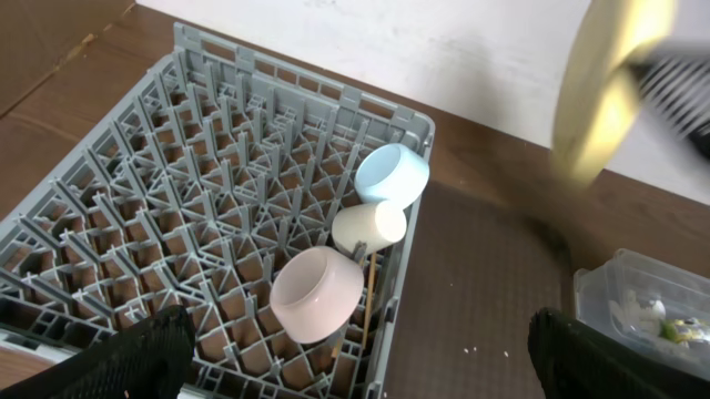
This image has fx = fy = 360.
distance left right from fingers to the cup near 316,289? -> left by 44 mm
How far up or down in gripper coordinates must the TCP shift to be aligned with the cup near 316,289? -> down by 190 mm
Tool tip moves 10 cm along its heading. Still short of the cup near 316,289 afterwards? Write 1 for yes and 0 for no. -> 1
